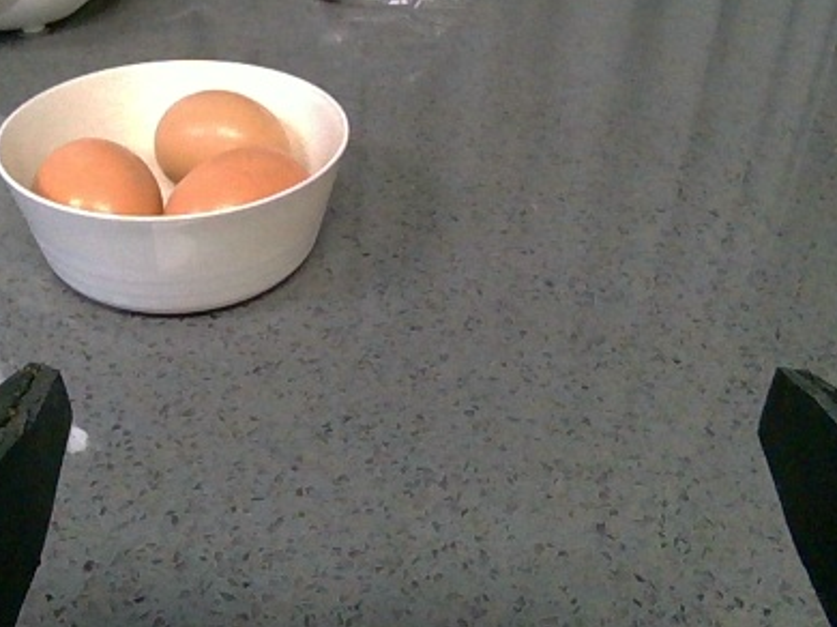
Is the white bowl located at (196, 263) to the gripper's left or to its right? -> left
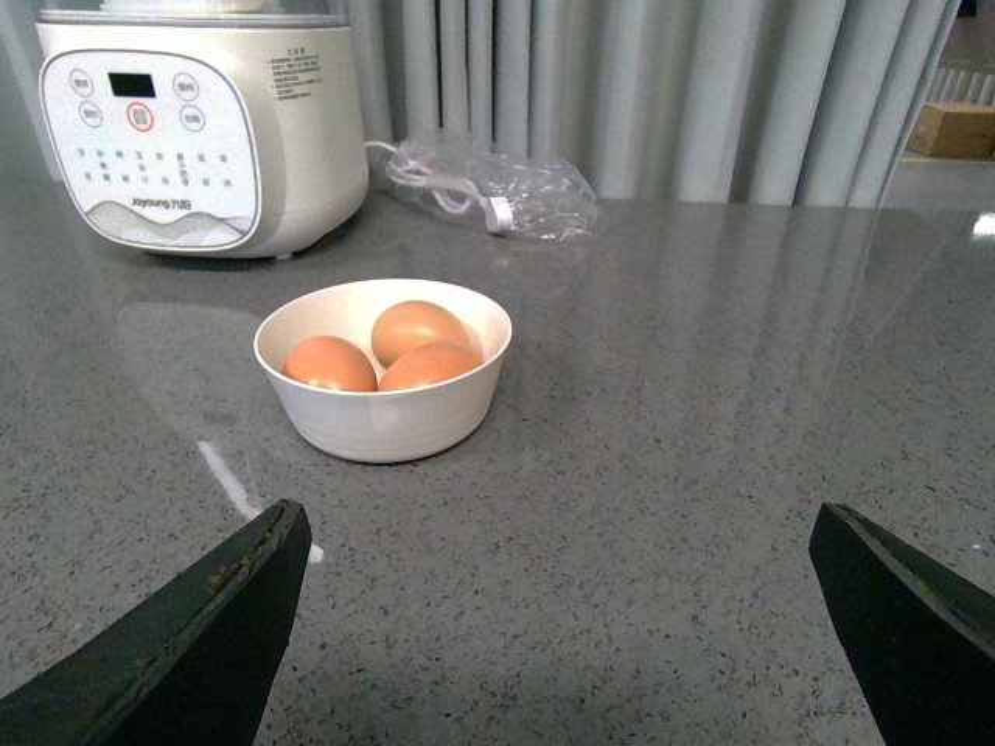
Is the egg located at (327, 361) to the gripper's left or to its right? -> left
